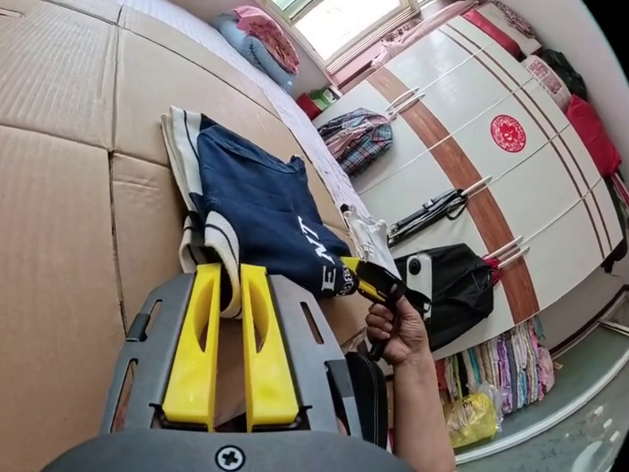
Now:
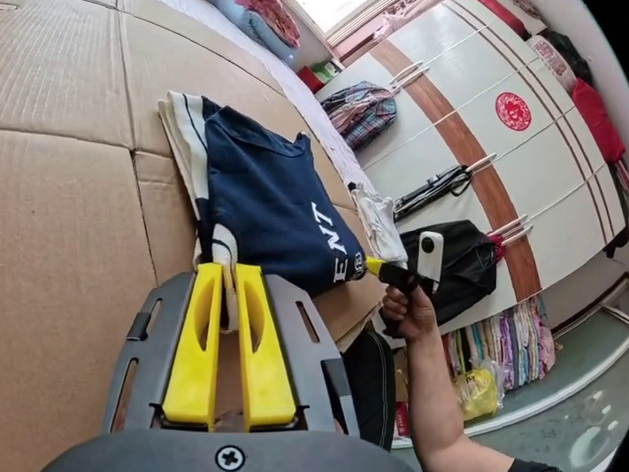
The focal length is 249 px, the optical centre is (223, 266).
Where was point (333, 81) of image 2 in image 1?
[331, 108]
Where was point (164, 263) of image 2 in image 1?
[129, 261]
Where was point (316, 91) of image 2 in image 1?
[313, 118]
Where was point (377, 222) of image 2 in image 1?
[369, 244]
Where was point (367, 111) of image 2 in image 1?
[363, 137]
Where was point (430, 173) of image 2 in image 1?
[425, 197]
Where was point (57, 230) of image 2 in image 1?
[23, 217]
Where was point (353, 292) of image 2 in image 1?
[342, 308]
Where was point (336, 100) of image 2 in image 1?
[333, 126]
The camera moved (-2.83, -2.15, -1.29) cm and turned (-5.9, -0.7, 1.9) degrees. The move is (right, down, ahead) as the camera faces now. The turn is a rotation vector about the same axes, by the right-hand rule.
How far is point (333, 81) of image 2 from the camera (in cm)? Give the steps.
In image 1: (331, 108)
Lens distortion: too large to triangulate
Estimated depth ≈ 214.0 cm
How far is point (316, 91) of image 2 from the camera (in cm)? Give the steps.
In image 1: (313, 118)
Lens distortion: too large to triangulate
Estimated depth ≈ 228.2 cm
